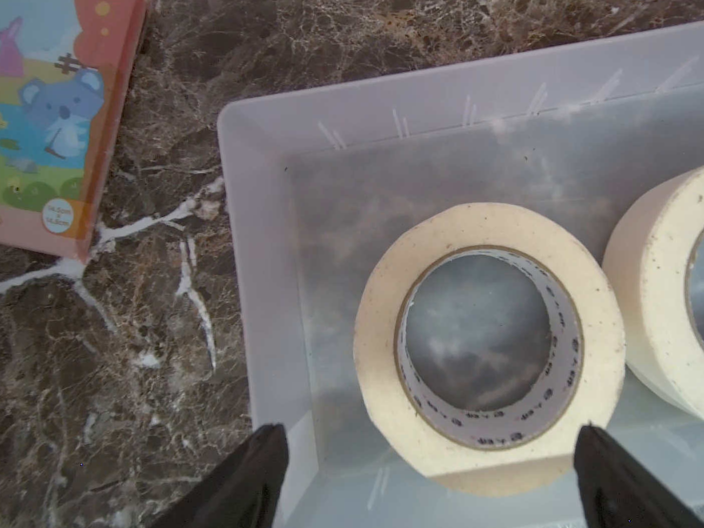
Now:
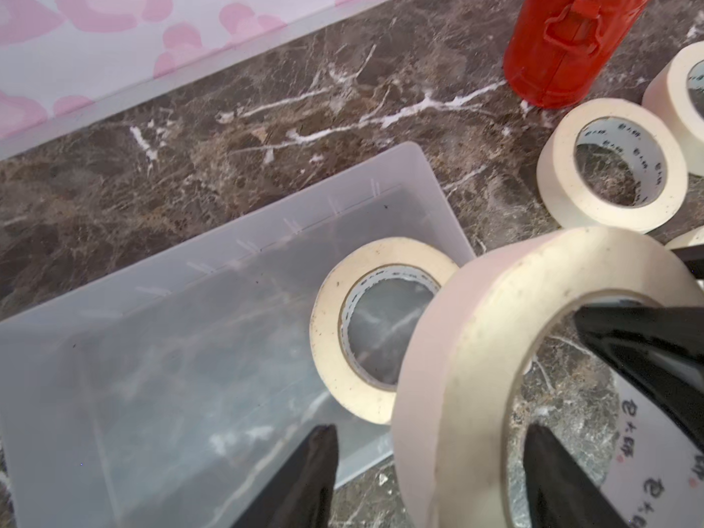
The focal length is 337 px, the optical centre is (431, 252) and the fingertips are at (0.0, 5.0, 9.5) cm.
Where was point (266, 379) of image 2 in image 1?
[511, 295]
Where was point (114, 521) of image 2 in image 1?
[311, 396]
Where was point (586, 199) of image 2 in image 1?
out of view
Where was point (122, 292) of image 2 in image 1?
[363, 111]
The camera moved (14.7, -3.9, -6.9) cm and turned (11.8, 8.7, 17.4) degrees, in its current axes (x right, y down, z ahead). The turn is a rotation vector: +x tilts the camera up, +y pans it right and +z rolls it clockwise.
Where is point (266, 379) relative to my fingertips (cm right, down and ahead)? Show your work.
Same point in image 1: (511, 295)
Lens distortion: small
Corrected for the turn = (511, 295) rotated by (-11.8, -8.7, -17.4) degrees = (481, 346)
Shift in x = 481 − 266 = 215 px
Pixels from centre = 481 − 431 = 50 px
Depth = (focal length × move right − pixels from centre × move ahead) ÷ shift = (337 × 14.7 − 50 × (-6.9)) ÷ 215 = (4953.9 − (-345)) ÷ 215 = 5298.9 ÷ 215 = 24.6 cm
Right of the camera ≈ -12.1 cm
Down from the camera ≈ 8.7 cm
From the fingertips = (right, down, depth) − fingertips = (-12.1, 8.7, 24.6) − (0.0, 5.0, 9.5) = (-12.1, 3.7, 15.1) cm
Would closing now pinch that exact spot? no
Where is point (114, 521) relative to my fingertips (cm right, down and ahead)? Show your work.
Same point in image 1: (311, 396)
Lens distortion: small
Corrected for the turn = (311, 396) rotated by (-11.8, -8.7, -17.4) degrees = (301, 546)
Shift in x = 301 − 114 = 187 px
Pixels from centre = 301 − 431 = -130 px
Depth = (focal length × move right − pixels from centre × move ahead) ÷ shift = (337 × 14.7 − (-130) × (-6.9)) ÷ 187 = (4953.9 − 897) ÷ 187 = 4056.9 ÷ 187 = 21.7 cm
Right of the camera ≈ -20.5 cm
Down from the camera ≈ 16.4 cm
From the fingertips = (right, down, depth) − fingertips = (-20.5, 16.4, 21.7) − (0.0, 5.0, 9.5) = (-20.5, 11.4, 12.2) cm
Would closing now pinch that exact spot? no
